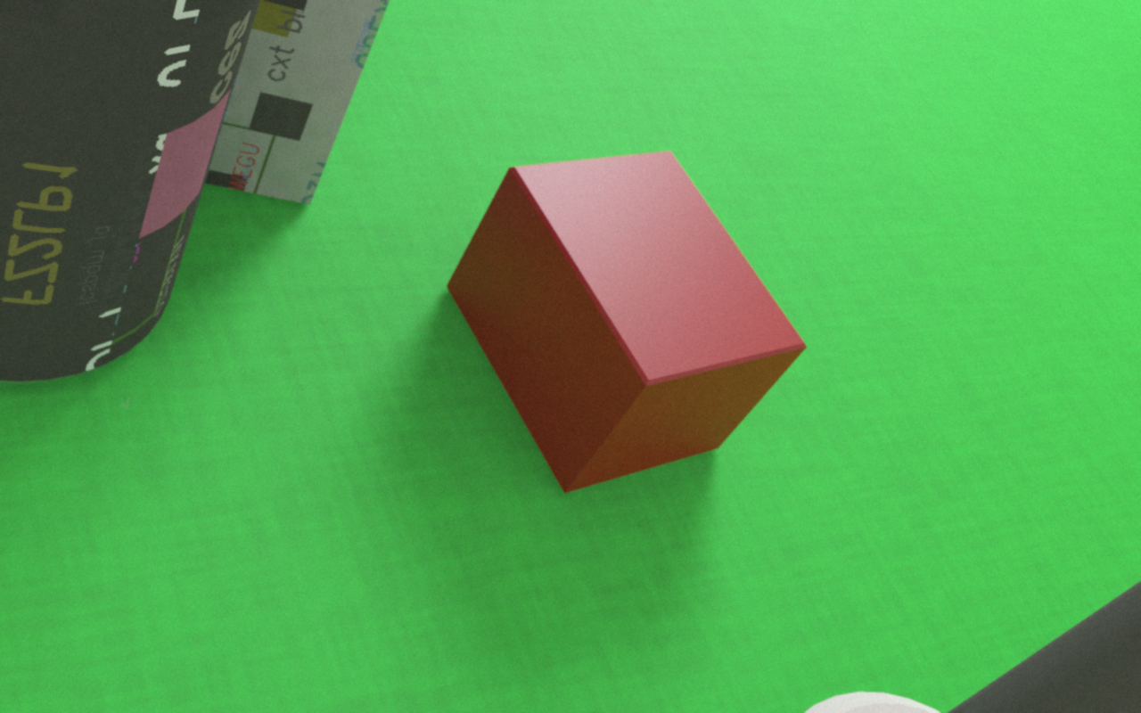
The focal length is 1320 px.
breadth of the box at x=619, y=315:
6.3 centimetres
